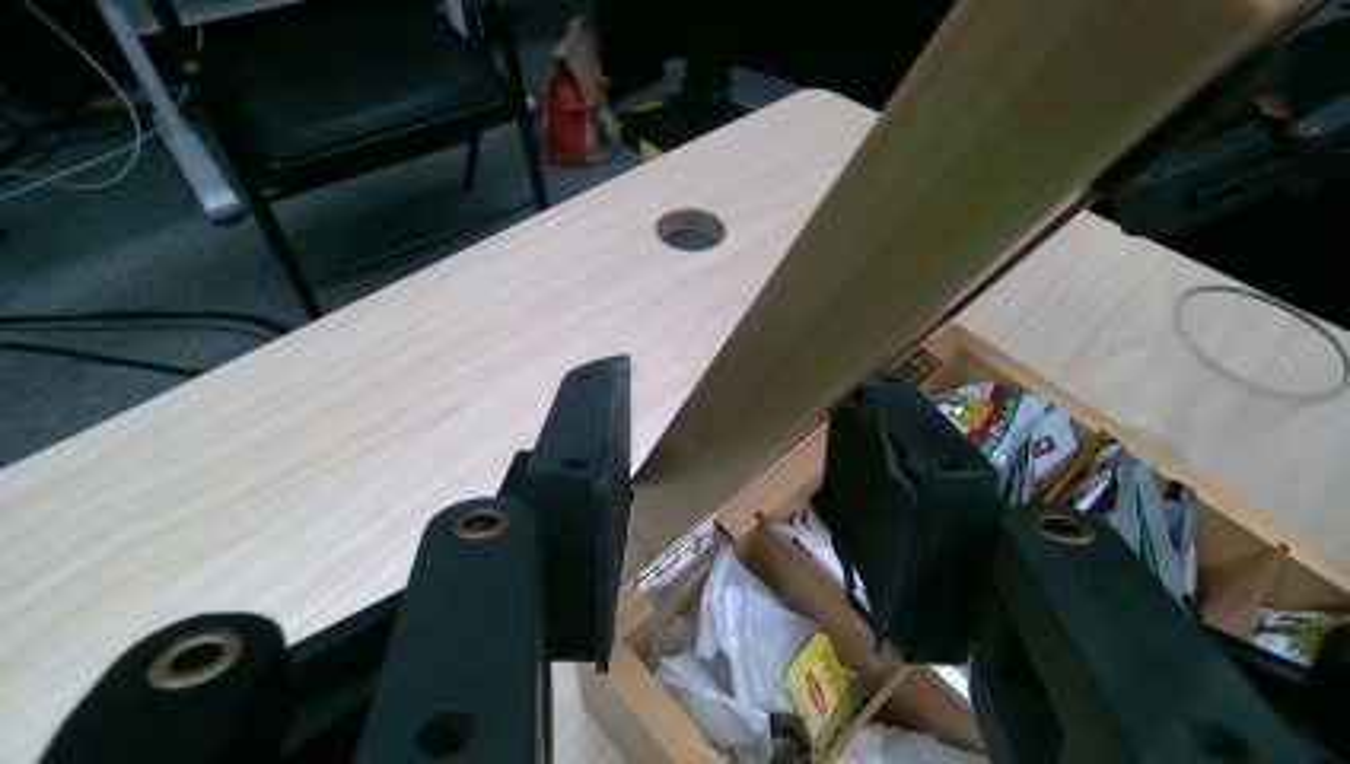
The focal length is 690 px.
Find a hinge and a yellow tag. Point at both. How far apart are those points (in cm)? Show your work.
Hinge: pixel (654, 590), depth ≈ 23.7 cm
Yellow tag: pixel (813, 676), depth ≈ 23.0 cm
Gap in the image plane ≈ 6.0 cm
Depth gap = 23.7 - 23.0 = 0.7 cm
Distance = sqrt(gap in the image plane^2 + depth gap^2) = sqrt(6.0^2 + 0.7^2) = 6.0 cm
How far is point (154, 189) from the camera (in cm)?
152.6
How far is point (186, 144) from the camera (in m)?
1.560
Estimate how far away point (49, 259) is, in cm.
136.5
